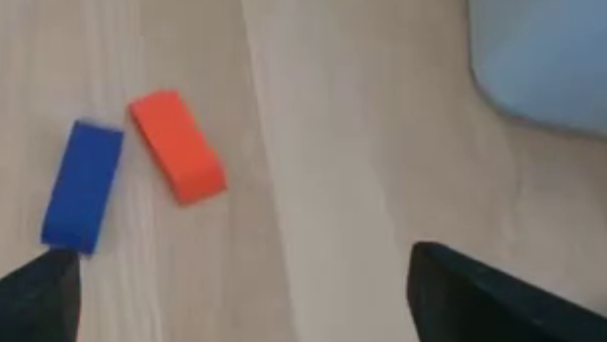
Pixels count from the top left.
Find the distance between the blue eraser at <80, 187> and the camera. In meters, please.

0.227

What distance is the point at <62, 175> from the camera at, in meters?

0.227

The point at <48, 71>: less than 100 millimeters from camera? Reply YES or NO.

NO

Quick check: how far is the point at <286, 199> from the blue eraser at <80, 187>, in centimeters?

8.0

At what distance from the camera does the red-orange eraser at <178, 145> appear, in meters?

0.245

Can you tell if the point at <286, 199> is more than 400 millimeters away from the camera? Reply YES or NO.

NO

